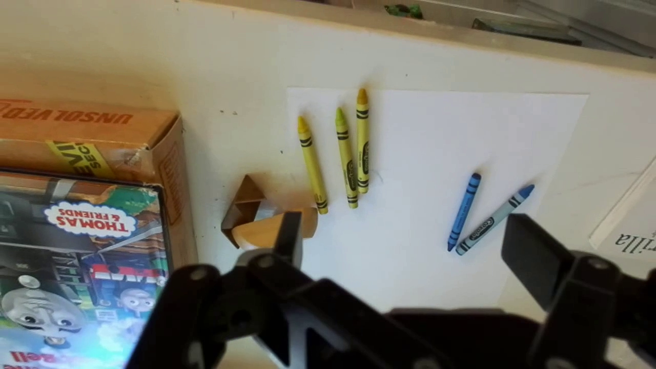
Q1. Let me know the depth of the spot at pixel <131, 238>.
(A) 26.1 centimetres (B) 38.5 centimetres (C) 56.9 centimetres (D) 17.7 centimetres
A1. A

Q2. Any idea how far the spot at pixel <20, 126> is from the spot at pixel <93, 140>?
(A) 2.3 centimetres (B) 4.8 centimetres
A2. B

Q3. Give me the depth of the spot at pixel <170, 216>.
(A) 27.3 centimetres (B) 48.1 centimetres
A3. A

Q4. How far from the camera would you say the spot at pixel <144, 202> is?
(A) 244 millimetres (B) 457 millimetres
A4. A

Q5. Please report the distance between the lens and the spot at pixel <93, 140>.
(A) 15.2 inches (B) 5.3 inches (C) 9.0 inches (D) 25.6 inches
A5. C

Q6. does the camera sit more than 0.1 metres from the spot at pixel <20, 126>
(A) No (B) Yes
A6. B

